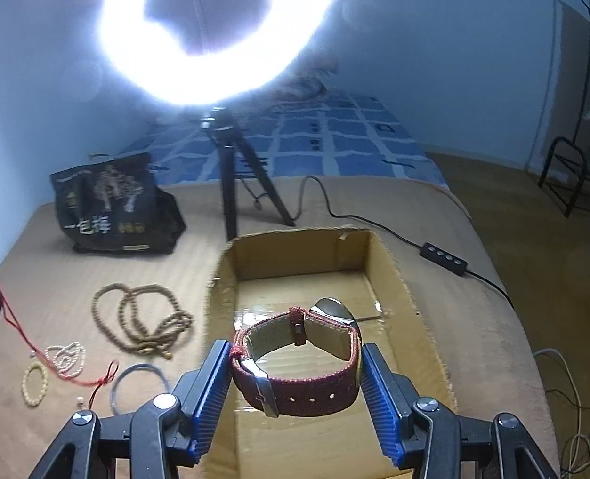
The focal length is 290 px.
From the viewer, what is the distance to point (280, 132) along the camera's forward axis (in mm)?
850

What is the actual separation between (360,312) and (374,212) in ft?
0.692

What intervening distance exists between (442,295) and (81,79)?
109.3cm

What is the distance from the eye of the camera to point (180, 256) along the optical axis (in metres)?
0.399

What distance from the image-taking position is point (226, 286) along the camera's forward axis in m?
0.296

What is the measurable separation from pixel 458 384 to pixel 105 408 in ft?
1.194

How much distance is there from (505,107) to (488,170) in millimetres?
450

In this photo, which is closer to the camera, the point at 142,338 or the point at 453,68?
the point at 142,338

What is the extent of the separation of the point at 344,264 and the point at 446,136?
1.607 meters

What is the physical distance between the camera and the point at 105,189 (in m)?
0.364

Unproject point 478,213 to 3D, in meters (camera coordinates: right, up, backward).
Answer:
(0.800, 0.134, -1.084)

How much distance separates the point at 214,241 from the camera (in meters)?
0.423

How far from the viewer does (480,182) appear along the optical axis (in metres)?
1.312

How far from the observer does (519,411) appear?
19.2 centimetres

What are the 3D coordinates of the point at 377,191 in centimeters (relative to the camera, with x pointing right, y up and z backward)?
(15.3, 9.2, -52.0)

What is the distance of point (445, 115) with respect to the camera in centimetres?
143.9

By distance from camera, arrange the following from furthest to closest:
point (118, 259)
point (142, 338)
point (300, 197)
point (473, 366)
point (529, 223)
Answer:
1. point (529, 223)
2. point (300, 197)
3. point (118, 259)
4. point (142, 338)
5. point (473, 366)

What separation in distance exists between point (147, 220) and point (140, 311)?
12.8 cm

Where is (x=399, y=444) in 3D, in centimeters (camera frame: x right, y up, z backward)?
(2.9, -5.5, -6.0)

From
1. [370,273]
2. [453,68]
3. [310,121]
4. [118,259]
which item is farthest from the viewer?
[453,68]

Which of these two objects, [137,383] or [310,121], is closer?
[137,383]

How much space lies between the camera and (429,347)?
0.677 feet
